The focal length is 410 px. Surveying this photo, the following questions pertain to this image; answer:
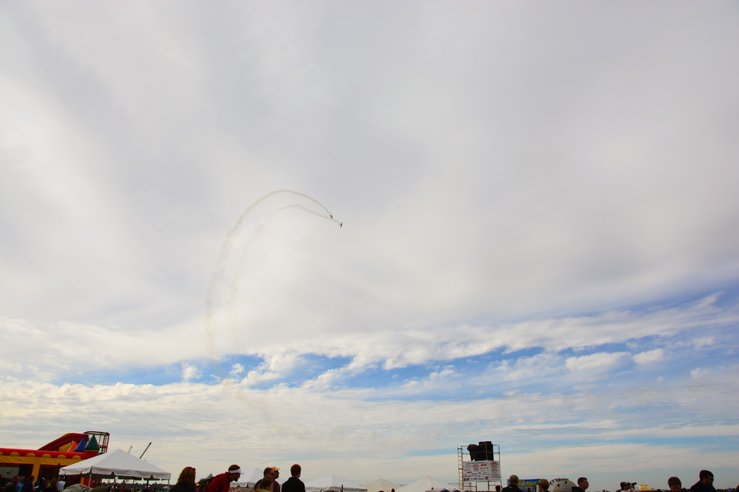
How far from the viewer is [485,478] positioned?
35.8 meters

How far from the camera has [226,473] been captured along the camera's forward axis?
26.8 feet

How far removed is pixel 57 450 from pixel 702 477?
154 feet

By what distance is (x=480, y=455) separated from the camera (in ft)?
122

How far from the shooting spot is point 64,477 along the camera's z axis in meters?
33.5

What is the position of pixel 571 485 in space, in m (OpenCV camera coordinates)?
(4.79, 5.70, 9.67)

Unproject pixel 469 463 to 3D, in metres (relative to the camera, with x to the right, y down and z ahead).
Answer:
(9.23, 20.16, 37.72)

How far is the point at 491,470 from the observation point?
35531 millimetres

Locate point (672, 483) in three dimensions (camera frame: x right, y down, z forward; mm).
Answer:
(6572, 5140, 8820)

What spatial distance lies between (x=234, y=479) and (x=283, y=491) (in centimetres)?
104

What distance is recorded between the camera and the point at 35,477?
30234 millimetres

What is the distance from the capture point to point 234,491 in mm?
27391

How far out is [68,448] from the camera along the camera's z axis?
120 feet

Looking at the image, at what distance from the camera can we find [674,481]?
29.0ft
